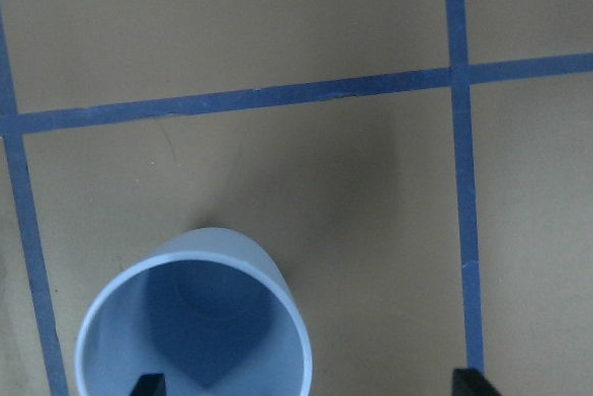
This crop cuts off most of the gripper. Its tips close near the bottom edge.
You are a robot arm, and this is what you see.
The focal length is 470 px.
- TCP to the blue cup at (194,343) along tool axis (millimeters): 76
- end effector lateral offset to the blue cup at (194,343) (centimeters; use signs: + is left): +5.1
